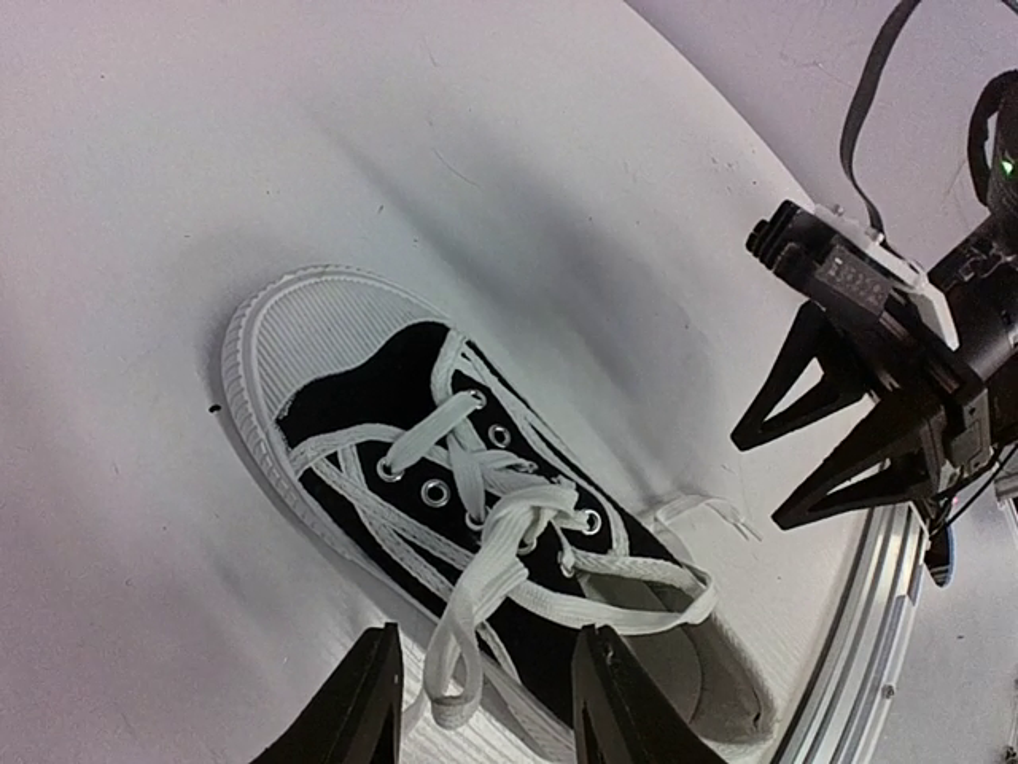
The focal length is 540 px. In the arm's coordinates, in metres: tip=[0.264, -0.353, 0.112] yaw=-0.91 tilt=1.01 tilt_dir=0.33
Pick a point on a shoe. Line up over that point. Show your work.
Shoe: pixel (407, 452)
Spot straight below the gripper: (451, 643)
Gap right in the image: about -0.003 m
Gap up in the image: about 0.055 m
Image right, in the arm's axes = (cos(yaw), sin(yaw)) = (cos(-0.91), sin(-0.91)) = (0.614, -0.790)
Image up, in the arm's axes = (-sin(yaw), cos(yaw)) = (0.790, 0.614)
Move = gap right * image right + gap up * image up = -0.003 * (0.614, -0.790) + 0.055 * (0.790, 0.614) = (0.042, 0.036) m
Goal = tip + move = (0.264, -0.353) + (0.042, 0.036) = (0.306, -0.317) m
Distance to move = sqrt(0.042^2 + 0.036^2) = 0.055 m
Lined up before the move (within 0.02 m)? 0.055 >= 0.02, so no
